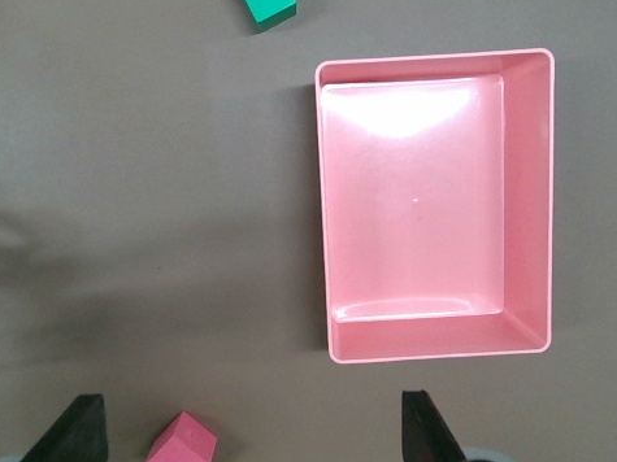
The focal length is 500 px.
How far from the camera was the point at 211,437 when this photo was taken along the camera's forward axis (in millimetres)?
667

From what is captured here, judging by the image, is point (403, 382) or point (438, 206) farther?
point (403, 382)

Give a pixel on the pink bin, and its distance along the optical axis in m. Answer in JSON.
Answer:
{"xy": [437, 59], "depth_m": 0.509}

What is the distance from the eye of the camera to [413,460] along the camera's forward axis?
13.7 centimetres

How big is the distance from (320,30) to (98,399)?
0.537 m

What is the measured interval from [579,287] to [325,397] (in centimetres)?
35.6

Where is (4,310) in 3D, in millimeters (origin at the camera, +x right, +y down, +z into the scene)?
(-398, 105, 640)

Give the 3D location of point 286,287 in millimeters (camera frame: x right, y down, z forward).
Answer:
(-29, 72, 644)

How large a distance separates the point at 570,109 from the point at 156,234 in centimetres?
53.1

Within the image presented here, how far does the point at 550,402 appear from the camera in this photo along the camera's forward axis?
678 millimetres

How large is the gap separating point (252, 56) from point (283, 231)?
0.217m

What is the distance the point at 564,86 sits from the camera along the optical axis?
0.608 metres

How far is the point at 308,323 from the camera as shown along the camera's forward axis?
65.3cm

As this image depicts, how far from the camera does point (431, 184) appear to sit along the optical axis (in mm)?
623

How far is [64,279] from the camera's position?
63.5 cm

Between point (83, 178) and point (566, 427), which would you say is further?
point (566, 427)

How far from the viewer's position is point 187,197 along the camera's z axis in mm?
621

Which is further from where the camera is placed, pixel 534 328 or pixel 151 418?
pixel 151 418
